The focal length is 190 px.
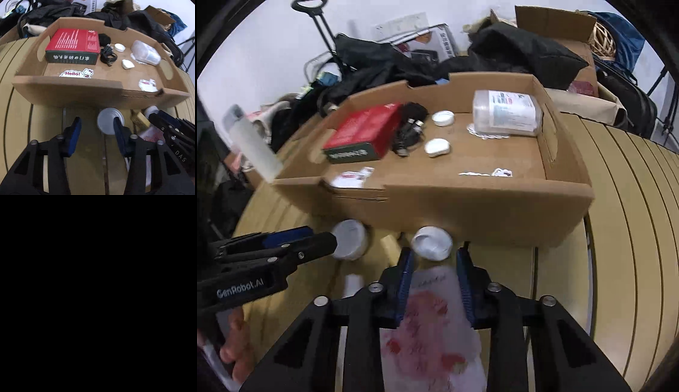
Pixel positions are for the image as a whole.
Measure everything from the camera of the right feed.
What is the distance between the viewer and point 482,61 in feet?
0.805

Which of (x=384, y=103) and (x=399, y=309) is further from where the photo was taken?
(x=384, y=103)

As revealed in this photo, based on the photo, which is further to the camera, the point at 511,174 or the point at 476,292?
the point at 511,174

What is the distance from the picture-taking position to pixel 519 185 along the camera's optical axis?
85mm

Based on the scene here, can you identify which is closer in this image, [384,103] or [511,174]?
[511,174]

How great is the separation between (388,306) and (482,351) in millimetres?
85

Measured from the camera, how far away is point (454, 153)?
20.8 cm

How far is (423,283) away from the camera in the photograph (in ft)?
0.379

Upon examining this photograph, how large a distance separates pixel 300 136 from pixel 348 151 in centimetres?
43.3

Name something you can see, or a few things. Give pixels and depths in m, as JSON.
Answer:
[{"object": "pink-printed bottle", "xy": [432, 320], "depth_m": 0.100}, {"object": "cardboard tray", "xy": [467, 207], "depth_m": 0.107}]

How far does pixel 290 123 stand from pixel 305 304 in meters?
0.599

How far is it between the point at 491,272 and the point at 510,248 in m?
0.025

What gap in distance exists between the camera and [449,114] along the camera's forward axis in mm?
240

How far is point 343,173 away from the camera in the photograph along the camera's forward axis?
238mm

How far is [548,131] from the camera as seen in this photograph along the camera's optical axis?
0.498 ft

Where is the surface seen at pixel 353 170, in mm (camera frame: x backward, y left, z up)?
(-236, 112, 48)

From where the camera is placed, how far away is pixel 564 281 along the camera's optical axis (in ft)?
0.360

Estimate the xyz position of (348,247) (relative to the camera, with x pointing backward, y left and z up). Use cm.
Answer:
(-15.1, 7.8, -3.8)
